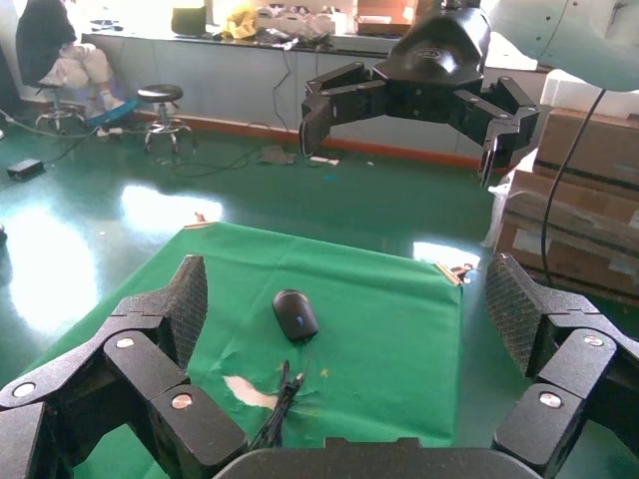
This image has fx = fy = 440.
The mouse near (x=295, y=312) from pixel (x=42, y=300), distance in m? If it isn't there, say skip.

Roughly 1.81 metres

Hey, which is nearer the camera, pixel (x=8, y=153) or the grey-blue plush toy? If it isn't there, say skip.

skip

